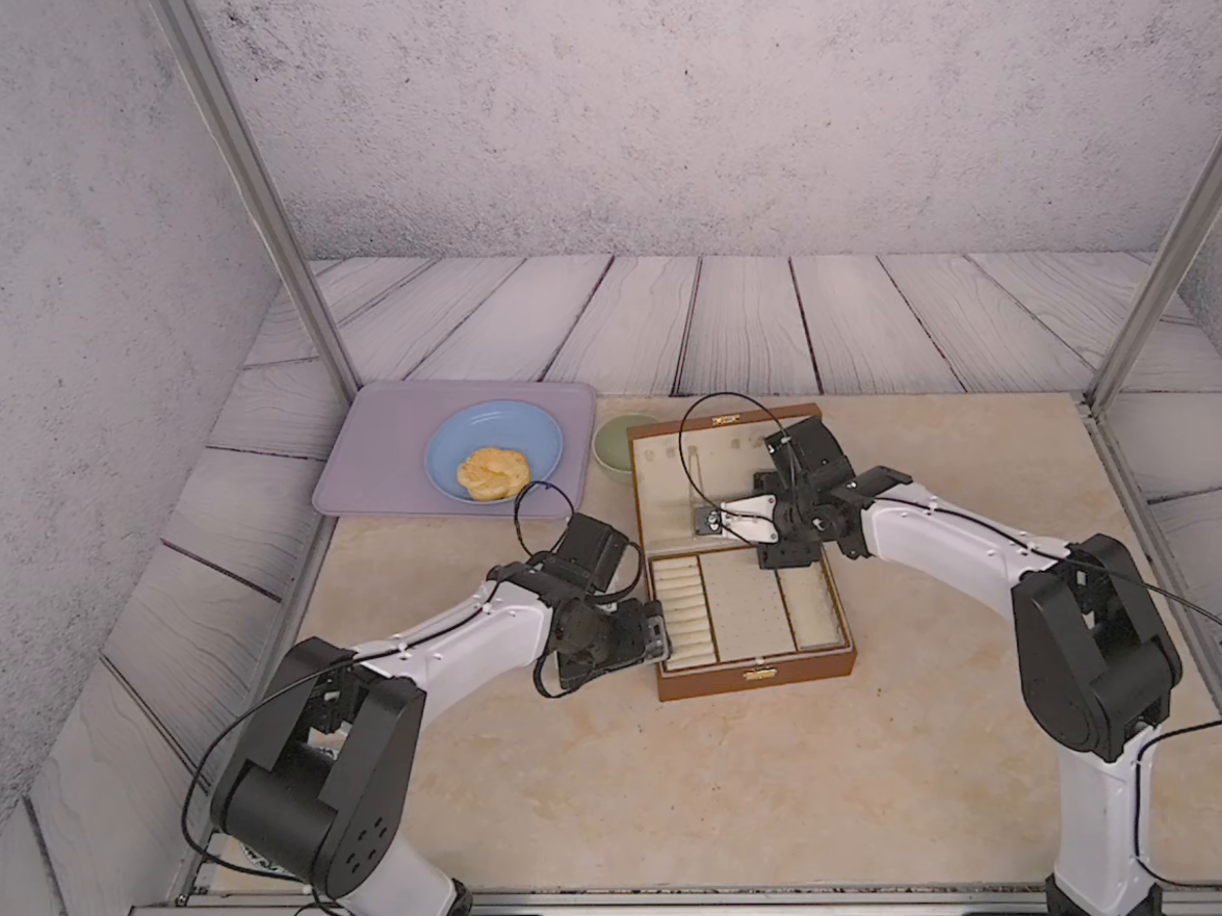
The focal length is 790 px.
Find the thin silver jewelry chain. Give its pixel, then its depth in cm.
(527, 724), 90.3 cm
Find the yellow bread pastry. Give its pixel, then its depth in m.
(490, 473), 1.096 m
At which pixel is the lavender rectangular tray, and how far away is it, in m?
(395, 421), 1.208 m
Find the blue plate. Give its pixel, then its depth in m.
(487, 422), 1.190 m
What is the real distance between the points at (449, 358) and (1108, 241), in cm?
95.8
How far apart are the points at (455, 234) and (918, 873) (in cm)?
94.3
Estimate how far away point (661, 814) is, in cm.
83.6
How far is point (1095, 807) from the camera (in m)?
0.58
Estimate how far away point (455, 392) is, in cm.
123.9
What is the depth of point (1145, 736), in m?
0.56
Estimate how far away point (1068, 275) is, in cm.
110.2
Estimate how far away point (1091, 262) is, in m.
1.08
